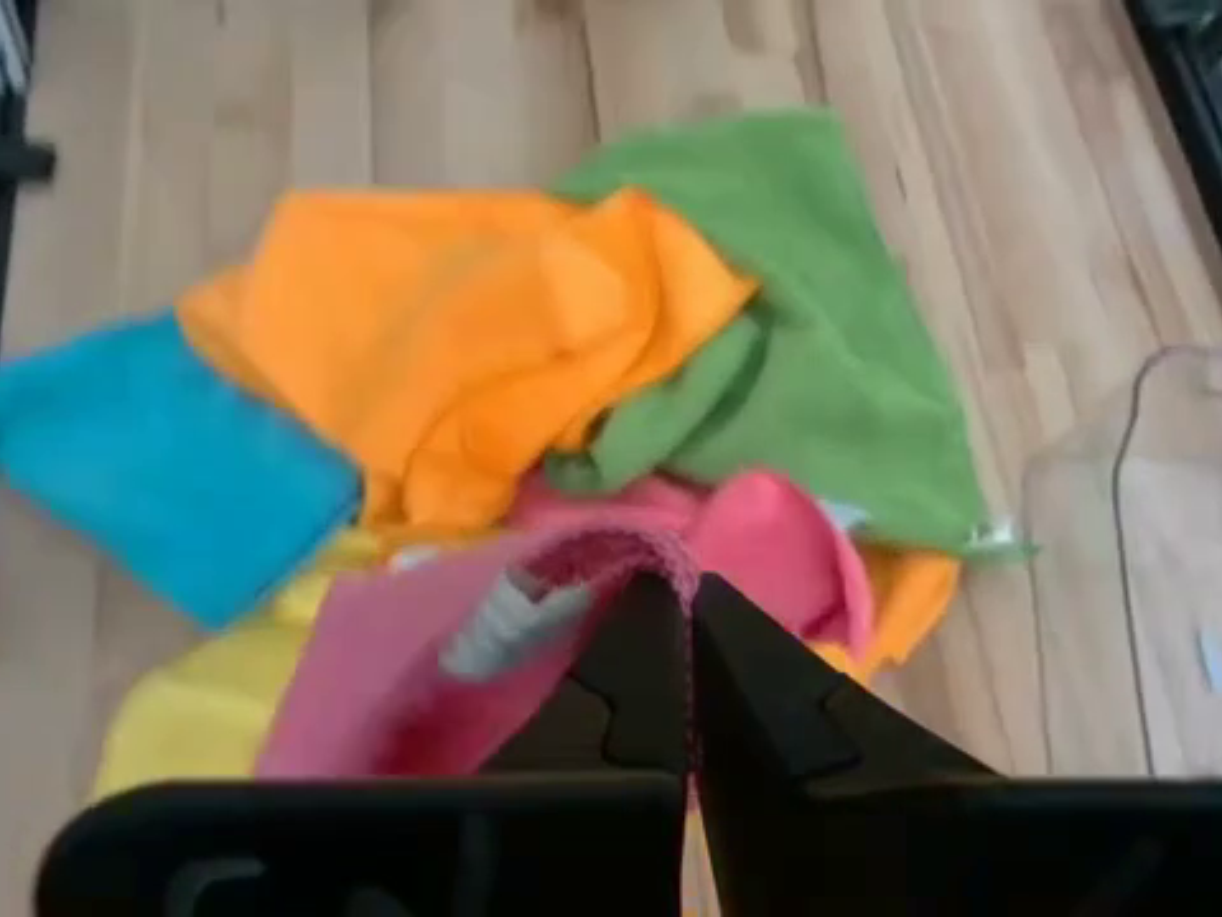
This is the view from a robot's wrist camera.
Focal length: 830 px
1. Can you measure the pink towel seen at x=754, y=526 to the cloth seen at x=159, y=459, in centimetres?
About 28.5 cm.
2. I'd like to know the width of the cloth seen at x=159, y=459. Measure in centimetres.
About 9.4 cm.
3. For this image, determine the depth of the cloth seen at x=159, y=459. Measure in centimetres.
About 39.6 cm.
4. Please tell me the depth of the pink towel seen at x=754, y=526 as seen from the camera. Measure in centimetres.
About 37.9 cm.
